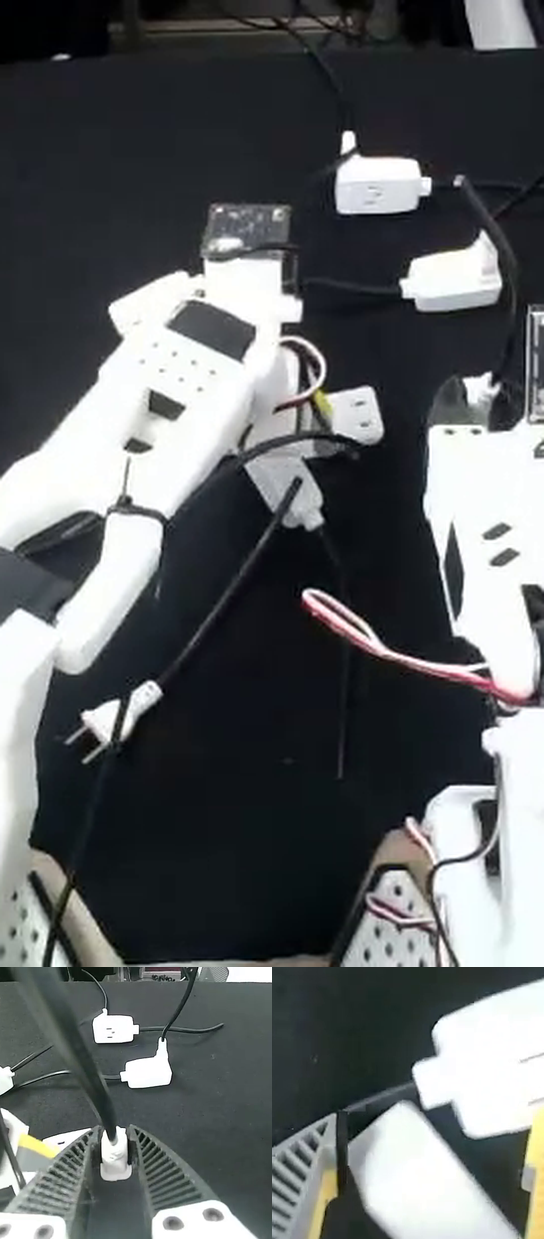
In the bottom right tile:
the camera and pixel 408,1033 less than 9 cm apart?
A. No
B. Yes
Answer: A. No
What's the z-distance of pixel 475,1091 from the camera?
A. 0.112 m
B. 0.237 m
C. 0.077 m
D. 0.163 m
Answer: A. 0.112 m
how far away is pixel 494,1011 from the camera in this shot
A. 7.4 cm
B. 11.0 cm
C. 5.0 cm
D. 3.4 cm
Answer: B. 11.0 cm
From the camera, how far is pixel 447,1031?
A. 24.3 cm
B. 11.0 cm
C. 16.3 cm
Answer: B. 11.0 cm
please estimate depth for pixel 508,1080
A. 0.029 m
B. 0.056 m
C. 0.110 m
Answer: C. 0.110 m
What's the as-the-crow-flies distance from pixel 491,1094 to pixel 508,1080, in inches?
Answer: 0.2 in.
